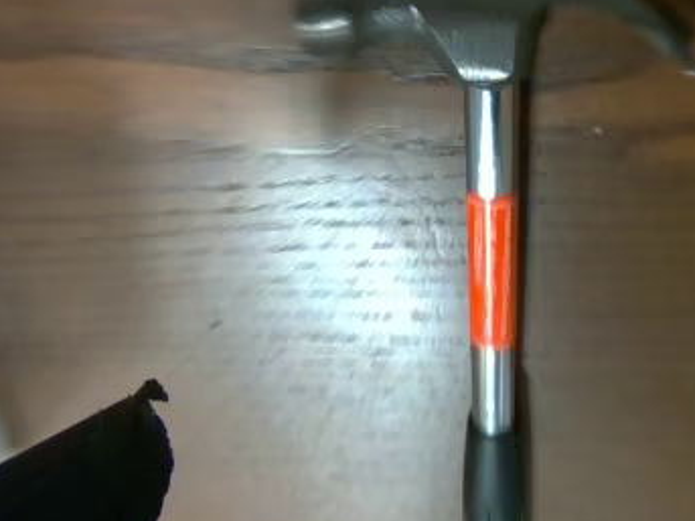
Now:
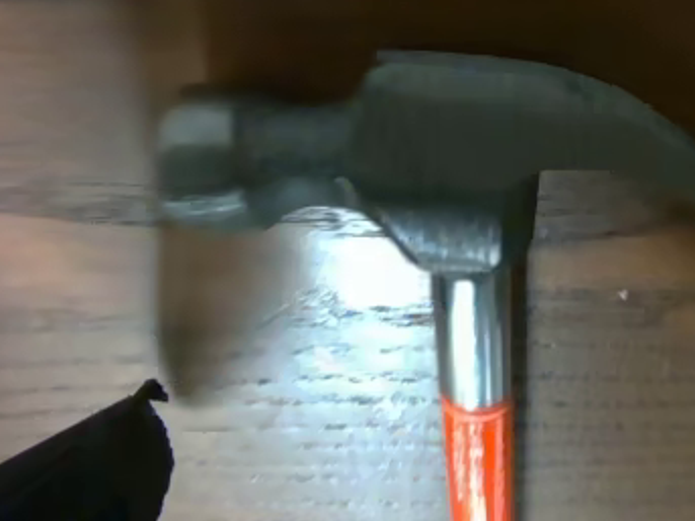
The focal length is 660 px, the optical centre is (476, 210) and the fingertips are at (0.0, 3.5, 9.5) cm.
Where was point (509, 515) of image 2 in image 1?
[513, 303]
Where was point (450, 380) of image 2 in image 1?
[474, 174]
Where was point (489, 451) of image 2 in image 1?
[500, 236]
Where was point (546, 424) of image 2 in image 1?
[541, 243]
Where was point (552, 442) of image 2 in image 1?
[546, 260]
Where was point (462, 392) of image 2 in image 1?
[483, 184]
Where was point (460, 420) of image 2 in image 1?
[481, 208]
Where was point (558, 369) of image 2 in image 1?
[551, 195]
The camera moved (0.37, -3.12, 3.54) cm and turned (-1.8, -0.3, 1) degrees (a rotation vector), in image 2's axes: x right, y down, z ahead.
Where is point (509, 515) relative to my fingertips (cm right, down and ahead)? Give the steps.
In image 1: (513, 303)
Lens distortion: small
Without the rotation = (513, 303) rotated by (1.8, 0.3, -1) degrees = (518, 281)
Shift in y = 281 - 515 = -234 px
Pixels from centre = 281 - 210 = 71 px
Depth = (focal length × move down - pixels from centre × move ahead) / shift = (660 × (-3.12) - 71 × 3.54) / (-234) = (-2059.2 - 251.34) / (-234) = -2310.54 / (-234) = 9.9 cm
Right of the camera = (x - centre x) × depth / focal length = (509 - 476) × 9.9 / 660 = 0.5 cm
Down from the camera = (y - centre y) × depth / focal length = (515 - 210) × 9.9 / 660 = 4.6 cm
From the fingertips = (right, down, depth) - fingertips = (0.5, 4.6, 9.9) - (0.0, 3.5, 9.5) = (0.5, 1.1, 0.4) cm
Between the fingers? maybe
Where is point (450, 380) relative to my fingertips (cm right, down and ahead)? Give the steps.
In image 1: (474, 174)
Lens distortion: small
Without the rotation = (474, 174) rotated by (1.8, 0.3, -1) degrees = (477, 153)
Shift in y = 153 - 380 = -227 px
Pixels from centre = 153 - 210 = -57 px
Depth = (focal length × move down - pixels from centre × move ahead) / shift = (660 × (-3.12) - (-57) × 3.54) / (-227) = (-2059.2 - (-201.78)) / (-227) = -1857.42 / (-227) = 8.2 cm
Right of the camera = (x - centre x) × depth / focal length = (450 - 476) × 8.2 / 660 = -0.3 cm
Down from the camera = (y - centre y) × depth / focal length = (380 - 210) × 8.2 / 660 = 2.1 cm
From the fingertips = (right, down, depth) - fingertips = (-0.3, 2.1, 8.2) - (0.0, 3.5, 9.5) = (-0.3, -1.4, -1.3) cm
Between the fingers? maybe
